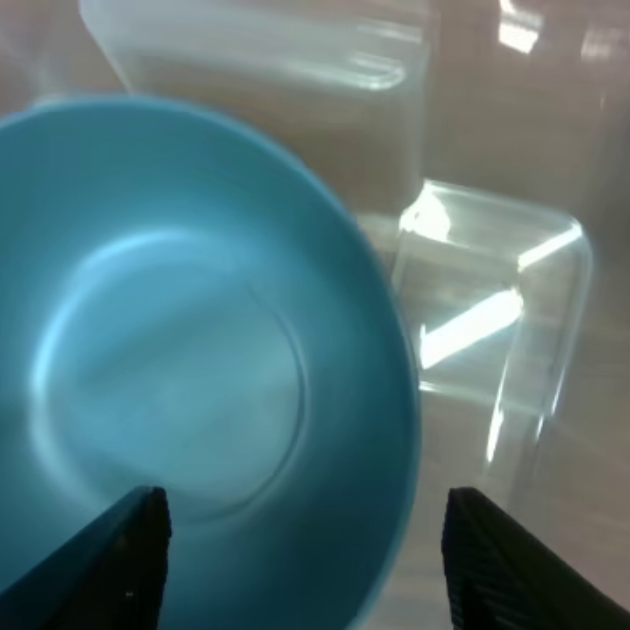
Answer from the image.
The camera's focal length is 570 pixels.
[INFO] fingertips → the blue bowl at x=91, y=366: 0.128 metres
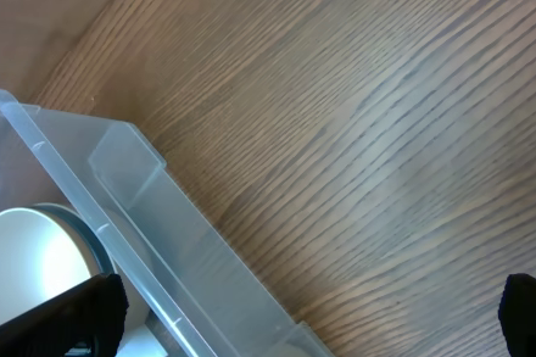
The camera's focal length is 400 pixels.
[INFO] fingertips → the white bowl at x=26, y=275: 0.423 metres
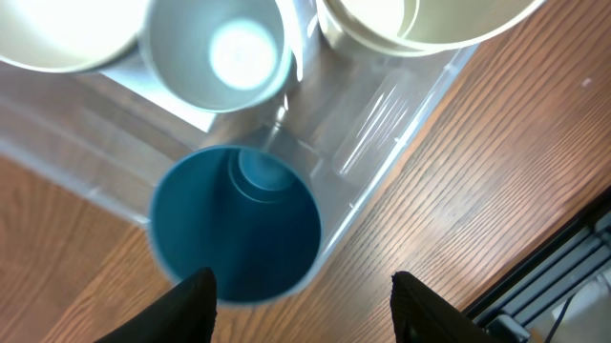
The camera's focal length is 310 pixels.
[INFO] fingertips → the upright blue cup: 0.170 metres
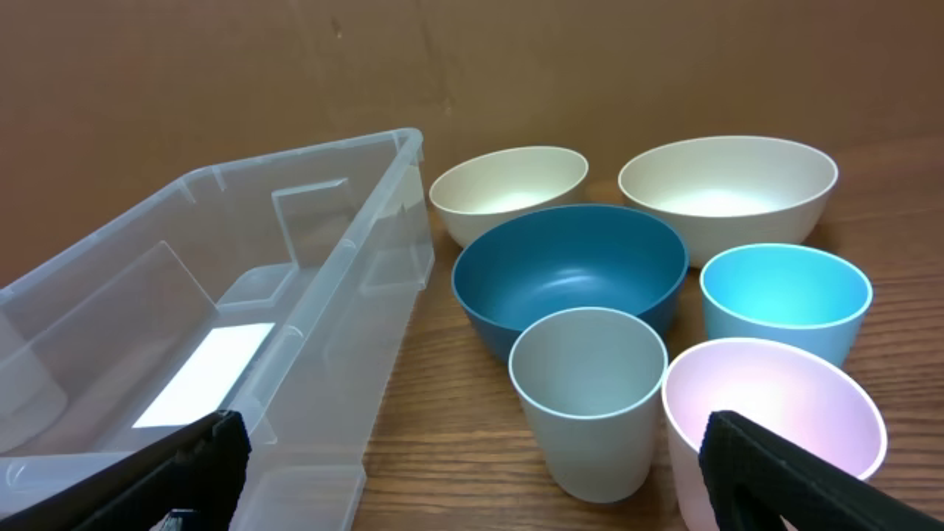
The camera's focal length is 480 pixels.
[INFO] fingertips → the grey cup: 0.205 metres
